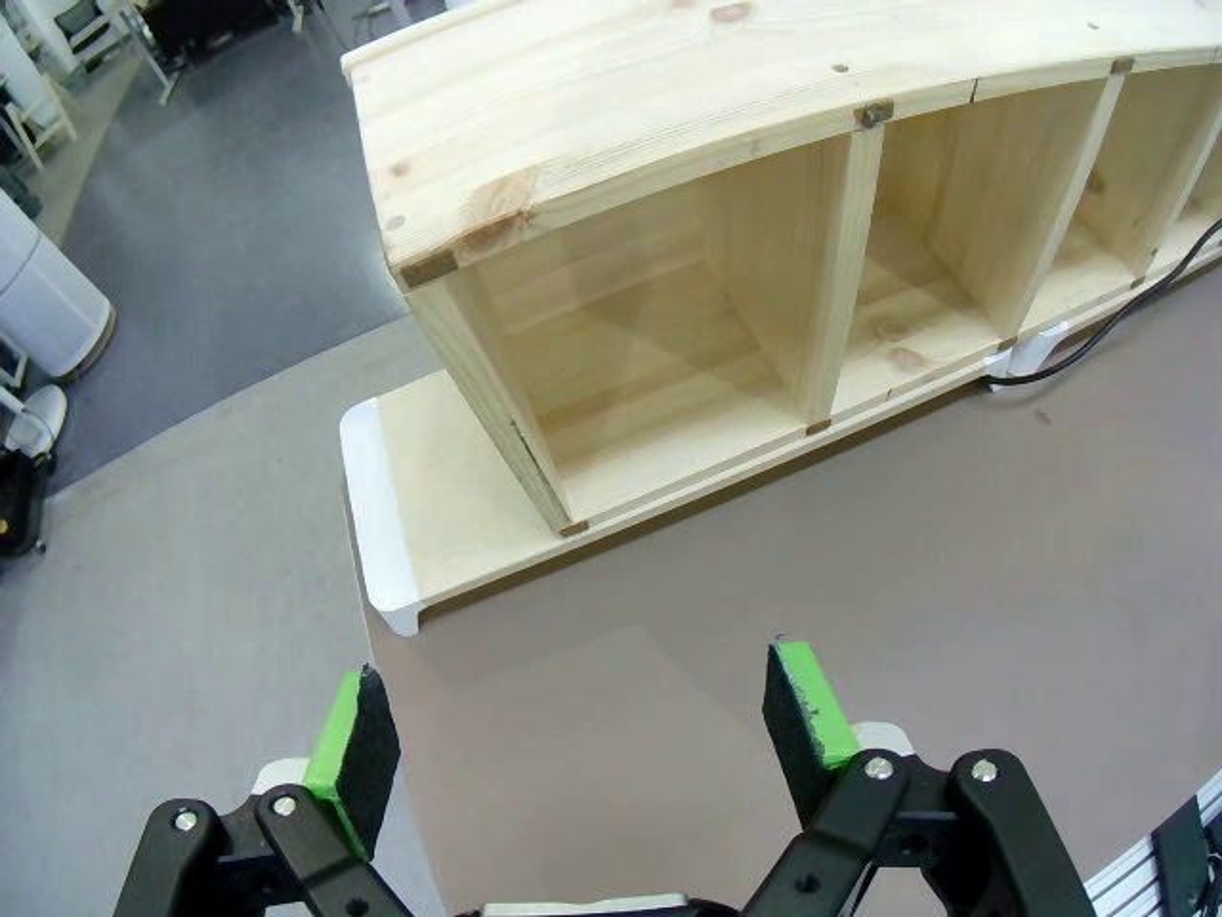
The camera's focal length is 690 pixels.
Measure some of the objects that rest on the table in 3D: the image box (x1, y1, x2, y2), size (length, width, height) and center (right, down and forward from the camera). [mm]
1. wooden board: [412, 275, 573, 531]; [58, 23, 303]; [-47, -4, 414] mm

